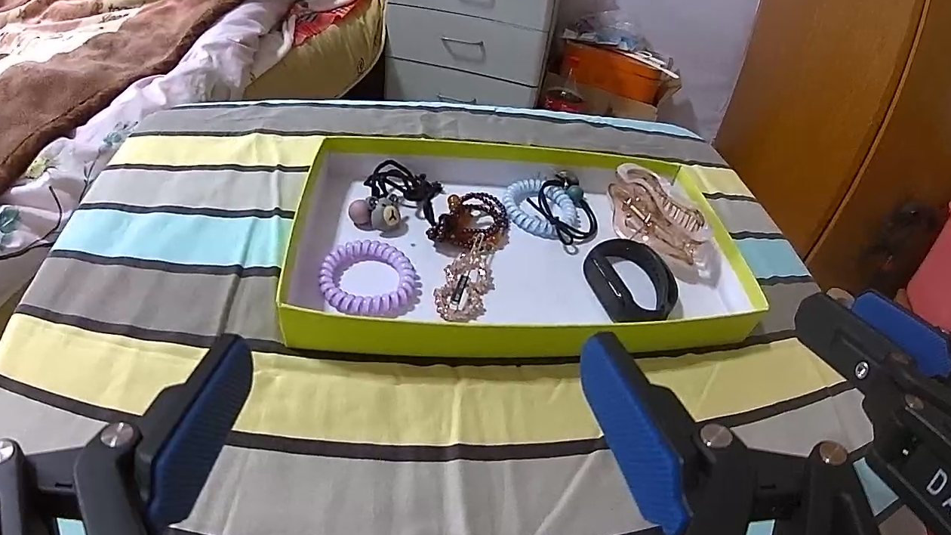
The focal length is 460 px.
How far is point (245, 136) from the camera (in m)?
0.370
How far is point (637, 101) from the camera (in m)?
1.161
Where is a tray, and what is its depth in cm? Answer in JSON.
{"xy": [540, 310], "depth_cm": 24.9}
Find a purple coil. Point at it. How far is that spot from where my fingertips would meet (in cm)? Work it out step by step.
Where the fingertips would meet: at (413, 331), depth ≈ 13.1 cm
Purple coil: at (406, 299), depth ≈ 24.2 cm
Ahead = object depth − fingertip depth = 24.2 − 13.1 = 11.1 cm
Right of the fingertips ≈ -0.4 cm
Down from the fingertips ≈ 1.2 cm
Distance = √(ahead² + right² + down²) = √(11.1² + (-0.4)² + 1.2²) = 11.2 cm
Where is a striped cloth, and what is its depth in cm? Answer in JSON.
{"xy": [423, 514], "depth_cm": 16.3}
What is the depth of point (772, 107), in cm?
87.8
